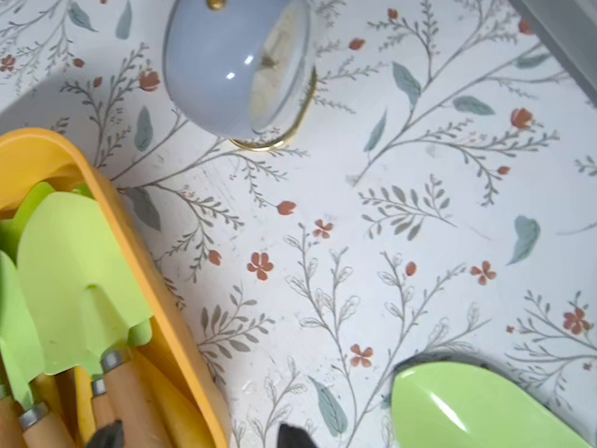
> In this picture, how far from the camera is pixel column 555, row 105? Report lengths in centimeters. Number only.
27.7
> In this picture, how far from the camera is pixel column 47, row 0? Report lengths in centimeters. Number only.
29.0
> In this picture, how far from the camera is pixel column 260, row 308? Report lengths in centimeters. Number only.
26.9
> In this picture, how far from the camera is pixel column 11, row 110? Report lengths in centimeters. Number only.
28.3
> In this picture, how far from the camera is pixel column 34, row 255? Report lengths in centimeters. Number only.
22.0
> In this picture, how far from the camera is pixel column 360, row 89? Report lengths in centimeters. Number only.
28.1
